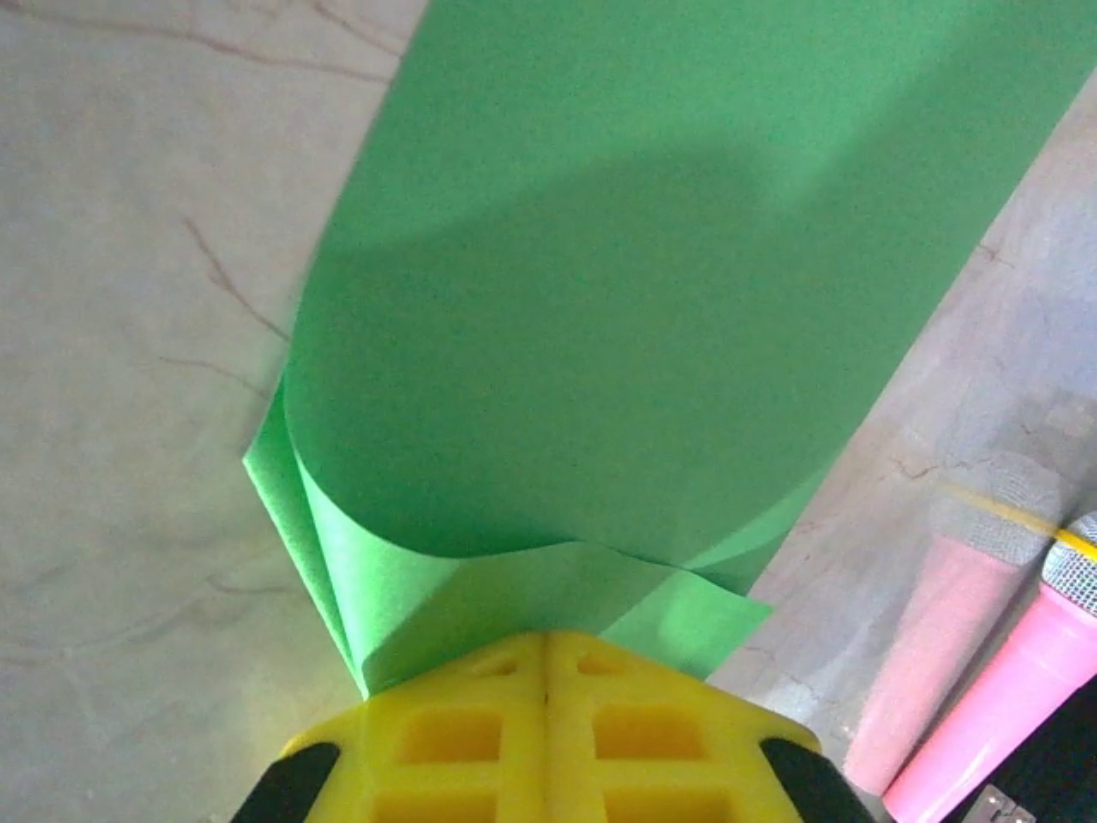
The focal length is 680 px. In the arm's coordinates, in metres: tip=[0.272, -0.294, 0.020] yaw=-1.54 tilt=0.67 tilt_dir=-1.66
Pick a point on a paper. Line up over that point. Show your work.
Paper: pixel (641, 244)
Going straight down, the gripper lands at: (533, 656)
Offset right in the picture ≈ 0.015 m
Offset up in the picture ≈ 0.057 m
Picture right, in the arm's axes = (cos(yaw), sin(yaw)) = (cos(-1.54), sin(-1.54)) = (0.031, -1.000)
Picture up, in the arm's axes = (-sin(yaw), cos(yaw)) = (1.000, 0.031)
Move = offset right * picture right + offset up * picture up = 0.015 * (0.031, -1.000) + 0.057 * (1.000, 0.031) = (0.057, -0.013) m
Target = tip + move = (0.272, -0.294) + (0.057, -0.013) = (0.329, -0.307) m
Distance to move = sqrt(0.057^2 + (-0.013)^2) = 0.058 m
Already lined up (within 0.02 m)? 0.058 >= 0.02, so no
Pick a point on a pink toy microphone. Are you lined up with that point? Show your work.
Pink toy microphone: pixel (1046, 660)
Going straight down, the gripper lands at: (533, 656)
Offset right in the picture ≈ 0.252 m
Offset up in the picture ≈ -0.163 m
Picture right, in the arm's axes = (cos(yaw), sin(yaw)) = (cos(-1.54), sin(-1.54)) = (0.031, -1.000)
Picture up, in the arm's axes = (-sin(yaw), cos(yaw)) = (1.000, 0.031)
Move = offset right * picture right + offset up * picture up = 0.252 * (0.031, -1.000) + (-0.163) * (1.000, 0.031) = (-0.155, -0.257) m
Target = tip + move = (0.272, -0.294) + (-0.155, -0.257) = (0.117, -0.551) m
Distance to move = sqrt((-0.155)^2 + (-0.257)^2) = 0.300 m
Lined up (within 0.02 m)? 0.300 >= 0.02, so no
